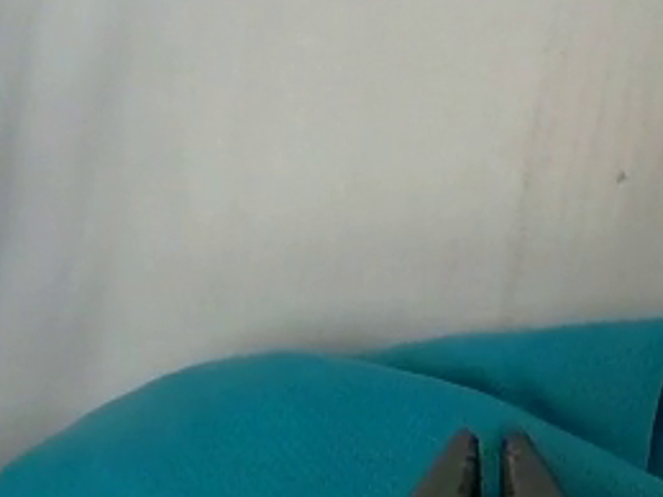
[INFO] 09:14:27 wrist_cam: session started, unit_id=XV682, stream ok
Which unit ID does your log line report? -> The log line reports unit ID XV682.
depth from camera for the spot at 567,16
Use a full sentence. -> The distance from the camera to the spot at 567,16 comes out to 0.194 m.
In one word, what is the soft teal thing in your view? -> Fabric
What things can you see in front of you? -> I can see teal fabric lying on a pale surface, with the dark tips of my gripper at the bottom edge.
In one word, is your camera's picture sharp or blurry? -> Blurry
